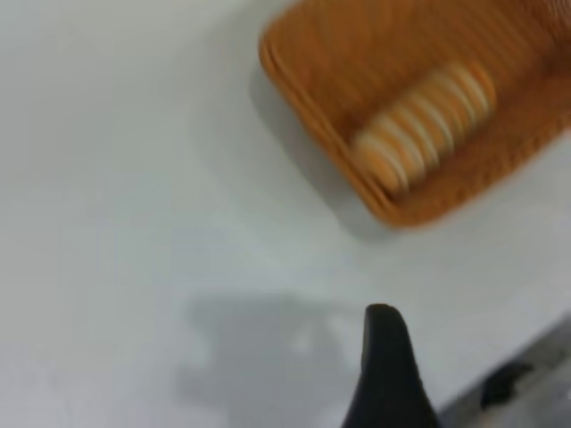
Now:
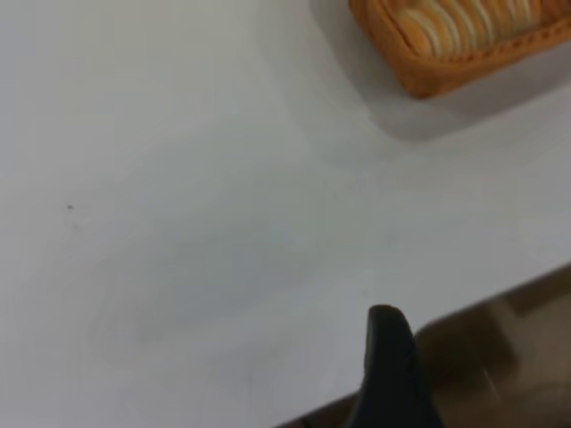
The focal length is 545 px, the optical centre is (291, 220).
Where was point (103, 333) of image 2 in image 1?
out of view
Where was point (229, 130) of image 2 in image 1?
[192, 270]
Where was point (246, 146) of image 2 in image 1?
[214, 285]
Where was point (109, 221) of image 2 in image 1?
[95, 401]
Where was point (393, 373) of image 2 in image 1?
on the gripper
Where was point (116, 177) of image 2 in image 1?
[87, 350]
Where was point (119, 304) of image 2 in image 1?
out of view
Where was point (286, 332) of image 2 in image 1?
out of view
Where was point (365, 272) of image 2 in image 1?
hidden
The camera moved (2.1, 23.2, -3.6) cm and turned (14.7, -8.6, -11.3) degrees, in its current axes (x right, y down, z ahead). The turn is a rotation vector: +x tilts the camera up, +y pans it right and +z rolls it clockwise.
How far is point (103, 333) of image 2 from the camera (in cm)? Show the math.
Same point in image 1: out of view, so can't triangulate
Depth by eye: about 42.5 cm
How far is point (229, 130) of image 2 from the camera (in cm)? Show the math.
Same point in image 1: (192, 270)
Lens distortion: small
Without the rotation = (192, 270) rotated by (-14.7, 8.6, 11.3) degrees = (249, 401)
Disparity in y = 401 - 130 = 271 px
Pixels from centre = 401 - 220 = 181 px
Depth = (focal length * move down - pixels from centre * move ahead) / disparity = (545 * 23.2 - 181 * (-3.6)) / 271 = (12644 - (-651.6)) / 271 = 13295.6 / 271 = 49.1 cm
